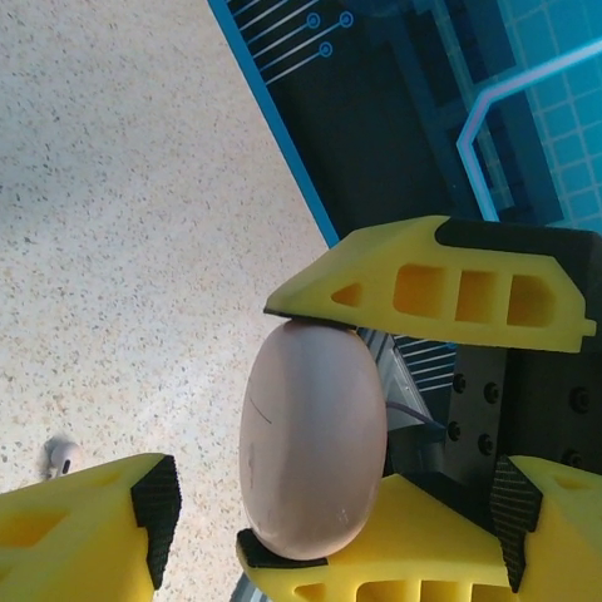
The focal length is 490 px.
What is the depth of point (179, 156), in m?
0.453
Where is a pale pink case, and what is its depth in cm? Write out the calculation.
Location: (310, 438)
Endpoints: (302, 559), (323, 325)
Apparent span = √((323 - 302)² + (559 - 325)²) = 235 px
Actual span ≈ 4.4 cm
Distance from the camera = focal length · actual span / apparent span = 490 · 4.4 / 235 = 9.2 cm
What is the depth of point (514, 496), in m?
0.082
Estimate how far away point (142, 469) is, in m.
0.086
